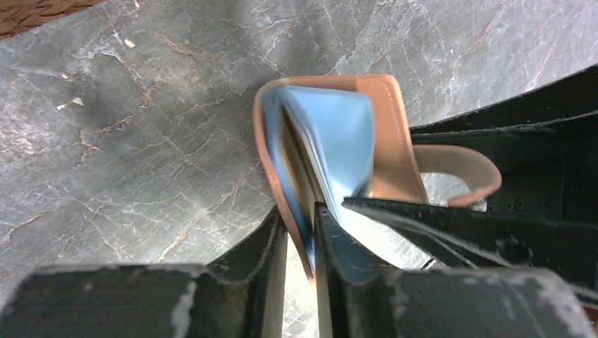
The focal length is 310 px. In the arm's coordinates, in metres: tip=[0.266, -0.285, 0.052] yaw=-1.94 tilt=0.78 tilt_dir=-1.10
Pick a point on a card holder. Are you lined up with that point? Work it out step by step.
Card holder: at (391, 134)
Going straight down, the gripper lands at: (260, 181)
Offset right in the image ≈ 0.033 m
Offset up in the image ≈ 0.037 m
Image right, in the arm's axes = (cos(yaw), sin(yaw)) = (cos(-1.94), sin(-1.94)) = (-0.361, -0.933)
Image up, in the arm's axes = (-sin(yaw), cos(yaw)) = (0.933, -0.361)
Move = offset right × image right + offset up × image up = 0.033 × (-0.361, -0.933) + 0.037 × (0.933, -0.361) = (0.023, -0.044) m
Goal = tip + move = (0.266, -0.285) + (0.023, -0.044) = (0.289, -0.329) m
Length of the move = √(0.023² + (-0.044)²) = 0.050 m
Lined up (within 0.02 m)? 0.050 ≥ 0.02, so no
